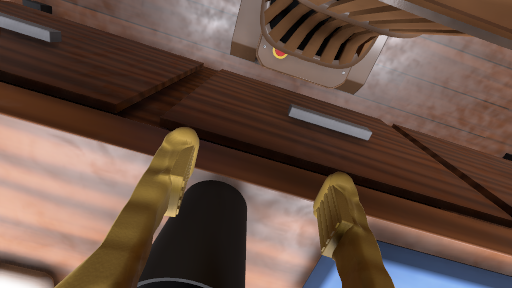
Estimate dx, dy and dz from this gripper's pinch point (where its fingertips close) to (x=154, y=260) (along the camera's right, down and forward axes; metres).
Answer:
(-0.054, 0.043, -0.013)

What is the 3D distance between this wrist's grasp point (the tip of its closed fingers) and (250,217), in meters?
0.088

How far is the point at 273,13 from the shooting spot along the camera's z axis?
60.8 cm

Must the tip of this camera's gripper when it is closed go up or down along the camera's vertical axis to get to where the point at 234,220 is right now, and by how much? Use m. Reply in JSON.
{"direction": "down", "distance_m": 0.035}

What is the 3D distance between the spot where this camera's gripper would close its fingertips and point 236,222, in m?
0.048

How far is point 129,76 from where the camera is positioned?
445mm

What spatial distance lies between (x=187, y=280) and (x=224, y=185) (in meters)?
0.084

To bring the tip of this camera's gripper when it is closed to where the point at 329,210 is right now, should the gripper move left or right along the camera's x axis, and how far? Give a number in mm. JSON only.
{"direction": "right", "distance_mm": 34}

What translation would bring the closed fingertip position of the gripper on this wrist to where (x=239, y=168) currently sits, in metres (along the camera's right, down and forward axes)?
(-0.016, 0.005, 0.073)

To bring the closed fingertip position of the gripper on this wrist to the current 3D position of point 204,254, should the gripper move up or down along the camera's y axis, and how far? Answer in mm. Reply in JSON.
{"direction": "down", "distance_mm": 41}

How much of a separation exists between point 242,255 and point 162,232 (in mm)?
51

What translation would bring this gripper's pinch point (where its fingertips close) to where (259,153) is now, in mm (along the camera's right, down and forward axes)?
(3, -3, 215)

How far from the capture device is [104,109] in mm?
331

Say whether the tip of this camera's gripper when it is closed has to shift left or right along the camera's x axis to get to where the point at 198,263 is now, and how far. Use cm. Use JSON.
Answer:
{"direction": "left", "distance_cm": 3.1}

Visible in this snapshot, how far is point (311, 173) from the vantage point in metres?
0.240

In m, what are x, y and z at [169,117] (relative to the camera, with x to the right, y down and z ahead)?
(-0.123, -0.038, 0.340)

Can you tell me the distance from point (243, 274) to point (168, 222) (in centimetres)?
5.8

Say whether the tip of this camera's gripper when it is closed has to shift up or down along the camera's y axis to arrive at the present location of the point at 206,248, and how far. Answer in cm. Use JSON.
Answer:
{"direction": "down", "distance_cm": 4.0}

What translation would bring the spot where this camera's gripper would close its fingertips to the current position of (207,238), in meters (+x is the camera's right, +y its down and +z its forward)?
(-0.029, 0.037, 0.000)

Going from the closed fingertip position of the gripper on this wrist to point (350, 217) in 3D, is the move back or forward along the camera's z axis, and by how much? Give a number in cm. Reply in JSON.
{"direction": "back", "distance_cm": 3.1}
